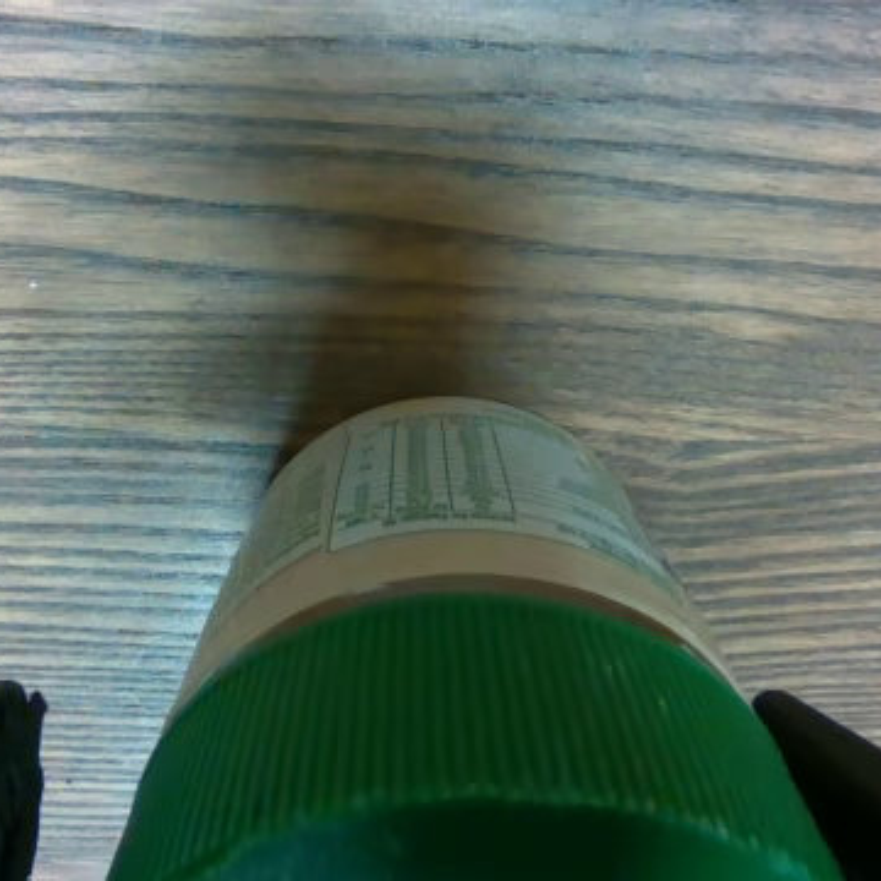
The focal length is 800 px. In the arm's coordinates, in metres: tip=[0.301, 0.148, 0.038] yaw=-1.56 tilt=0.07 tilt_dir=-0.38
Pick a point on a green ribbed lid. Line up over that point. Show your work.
Green ribbed lid: pixel (490, 725)
Going straight down, the gripper lands at: (402, 544)
Error right in the picture ≈ 0.005 m
Error up in the picture ≈ 0.024 m (measured in the arm's xy plane; from this camera angle, the point appears below the landing spot)
Picture right, in the arm's axes = (cos(yaw), sin(yaw)) = (cos(-1.56), sin(-1.56)) = (0.011, -1.000)
Picture up, in the arm's axes = (-sin(yaw), cos(yaw)) = (1.000, 0.011)
Move = error right * picture right + error up * picture up = 0.005 * (0.011, -1.000) + 0.024 * (1.000, 0.011) = (0.024, -0.005) m
New position = tip + move = (0.301, 0.148) + (0.024, -0.005) = (0.325, 0.143) m
Length of the move = sqrt(0.024^2 + (-0.005)^2) = 0.025 m
Lined up before moving (within 0.02 m)? 0.025 >= 0.02, so no
